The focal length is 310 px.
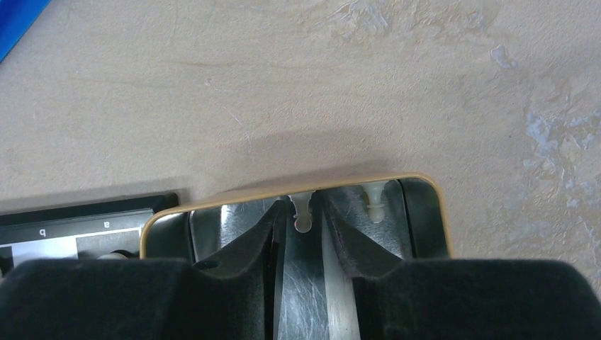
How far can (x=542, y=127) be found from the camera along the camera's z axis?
6.36 inches

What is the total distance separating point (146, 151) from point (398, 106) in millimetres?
136

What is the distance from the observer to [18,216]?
0.491ft

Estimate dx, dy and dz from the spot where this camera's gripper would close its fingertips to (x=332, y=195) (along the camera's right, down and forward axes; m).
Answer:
(0.015, -0.004, 0.010)

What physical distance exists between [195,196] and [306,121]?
7.1cm

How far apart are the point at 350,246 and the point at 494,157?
118 millimetres

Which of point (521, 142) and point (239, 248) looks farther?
point (521, 142)

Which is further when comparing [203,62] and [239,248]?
[203,62]

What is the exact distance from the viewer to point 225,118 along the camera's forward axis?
0.163m

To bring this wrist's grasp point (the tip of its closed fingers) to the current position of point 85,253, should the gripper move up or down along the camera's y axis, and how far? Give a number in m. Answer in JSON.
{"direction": "down", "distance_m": 0.023}

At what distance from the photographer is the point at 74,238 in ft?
0.485

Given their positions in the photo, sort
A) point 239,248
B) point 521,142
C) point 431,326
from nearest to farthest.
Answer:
1. point 431,326
2. point 239,248
3. point 521,142

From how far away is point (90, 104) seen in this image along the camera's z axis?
0.539ft

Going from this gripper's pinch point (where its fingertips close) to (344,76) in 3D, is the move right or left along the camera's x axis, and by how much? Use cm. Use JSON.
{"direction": "right", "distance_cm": 2.2}

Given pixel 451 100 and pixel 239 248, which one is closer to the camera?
pixel 239 248

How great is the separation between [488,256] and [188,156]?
0.168m

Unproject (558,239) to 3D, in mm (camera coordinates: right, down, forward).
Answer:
(134, 34, 162)

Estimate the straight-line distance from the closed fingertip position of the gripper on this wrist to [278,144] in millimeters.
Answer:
36

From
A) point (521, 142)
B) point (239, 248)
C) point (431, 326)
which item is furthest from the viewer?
point (521, 142)

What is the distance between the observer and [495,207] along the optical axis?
6.39 inches

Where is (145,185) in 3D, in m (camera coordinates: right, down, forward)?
(-0.086, 0.005, 0.164)

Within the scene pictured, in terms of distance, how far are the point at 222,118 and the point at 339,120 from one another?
0.203 feet

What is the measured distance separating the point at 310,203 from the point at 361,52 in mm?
84

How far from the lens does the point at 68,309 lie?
31 millimetres

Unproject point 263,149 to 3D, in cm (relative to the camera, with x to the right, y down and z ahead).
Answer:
(-2.3, -1.3, 16.3)

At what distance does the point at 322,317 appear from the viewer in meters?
0.161

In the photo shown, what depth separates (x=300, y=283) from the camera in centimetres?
16.0
